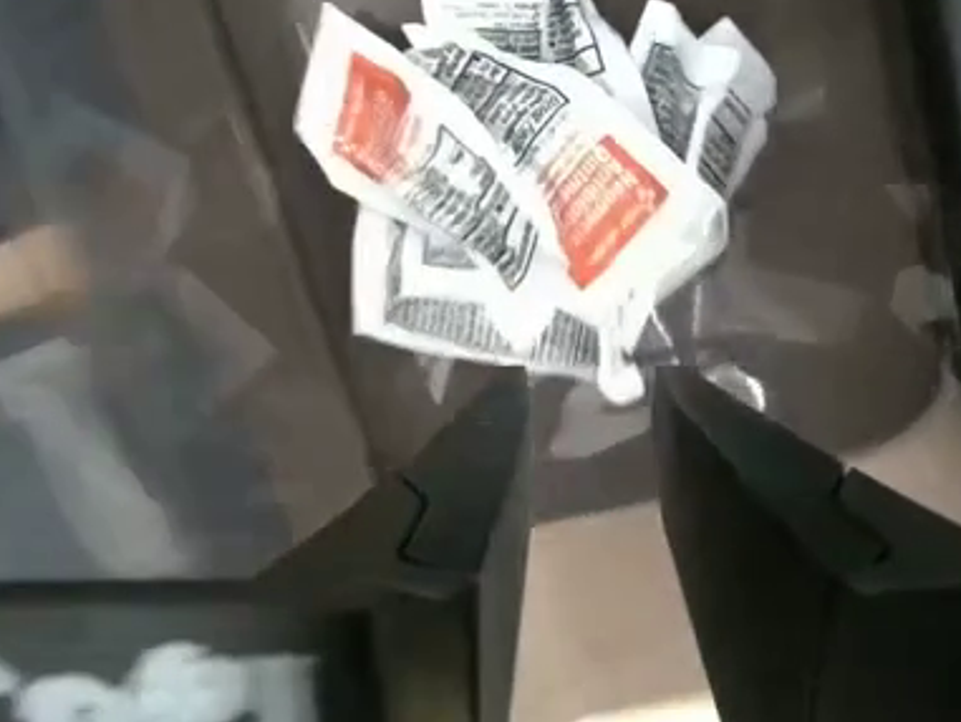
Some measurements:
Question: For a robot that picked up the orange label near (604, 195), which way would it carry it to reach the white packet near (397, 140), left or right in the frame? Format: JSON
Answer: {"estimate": "left"}

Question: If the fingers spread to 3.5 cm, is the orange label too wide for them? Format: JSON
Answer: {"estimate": false}

